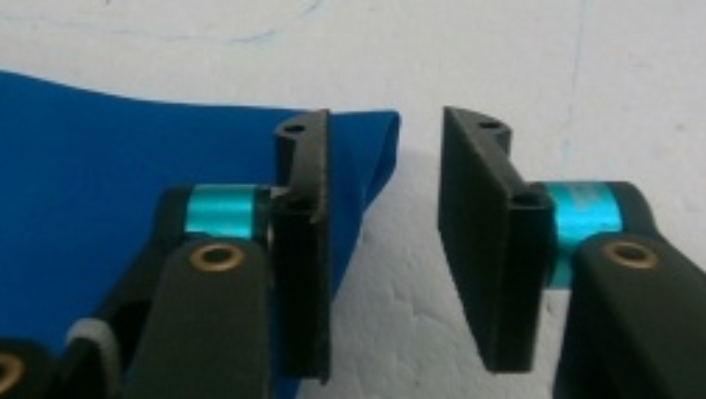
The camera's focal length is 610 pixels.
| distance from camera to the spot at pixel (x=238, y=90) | 16.8 cm |
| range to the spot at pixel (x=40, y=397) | 5.4 cm |
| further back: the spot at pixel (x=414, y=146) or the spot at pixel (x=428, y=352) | the spot at pixel (x=414, y=146) |
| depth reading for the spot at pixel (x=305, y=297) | 8.3 cm |
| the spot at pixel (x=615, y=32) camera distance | 16.3 cm |
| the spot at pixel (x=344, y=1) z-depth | 18.1 cm |
